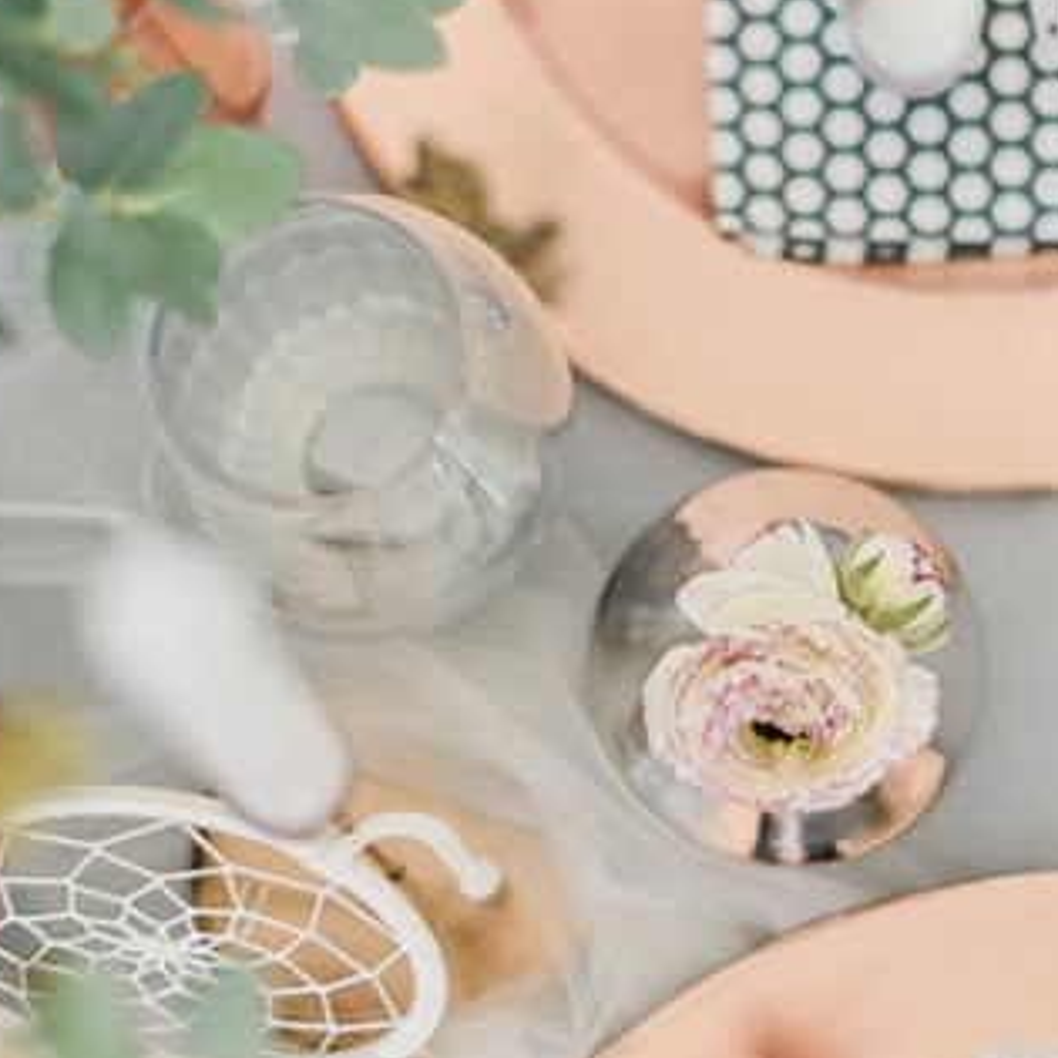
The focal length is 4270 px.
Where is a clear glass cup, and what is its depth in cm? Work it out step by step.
Position in the image: (361, 414)
Edge pixels: (287, 213), (441, 623)
Apparent size = √((441 − 287)² + (623 − 213)²) = 438 px
Physical size ≈ 9.8 cm
Distance from the camera = focal length × physical size ÷ apparent size = 4270 × 9.8 ÷ 438 = 95.5 cm
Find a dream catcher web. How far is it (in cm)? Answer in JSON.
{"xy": [223, 915], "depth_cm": 97.6}
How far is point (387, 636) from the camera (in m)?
0.99
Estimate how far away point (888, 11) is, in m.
1.01
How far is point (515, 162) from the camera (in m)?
1.01
